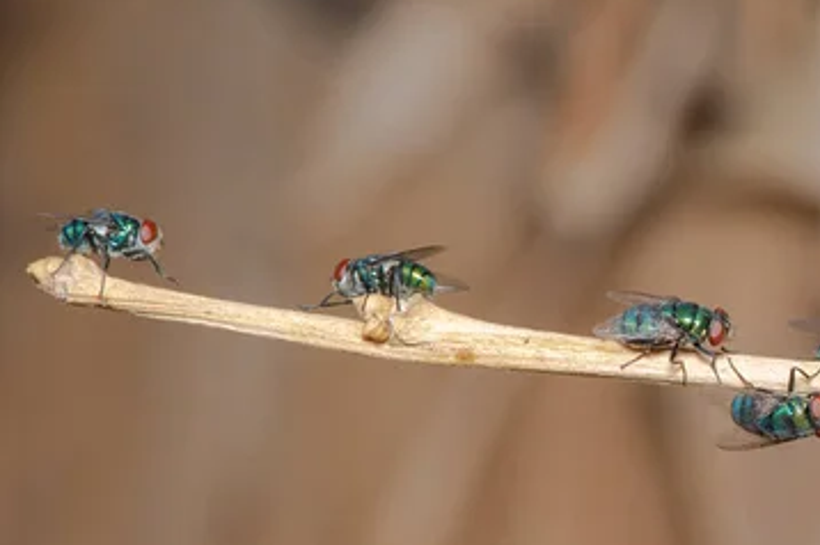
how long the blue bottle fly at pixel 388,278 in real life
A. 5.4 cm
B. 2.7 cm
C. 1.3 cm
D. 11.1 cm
C
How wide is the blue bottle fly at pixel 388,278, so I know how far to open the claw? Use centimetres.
0.4 cm.
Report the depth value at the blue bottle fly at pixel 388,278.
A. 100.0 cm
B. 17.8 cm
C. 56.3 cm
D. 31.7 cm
B
